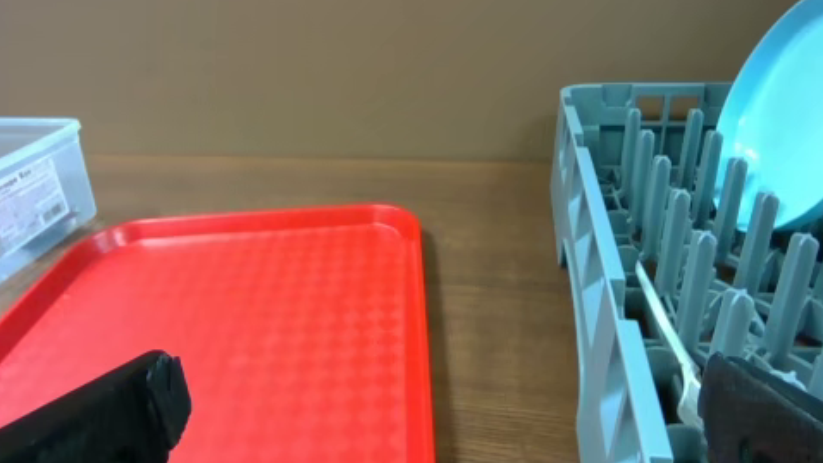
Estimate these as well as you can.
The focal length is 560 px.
How close are the fingertips to the pale blue bowl seen at (815, 109), distance-wise?
Answer:
41.6 cm
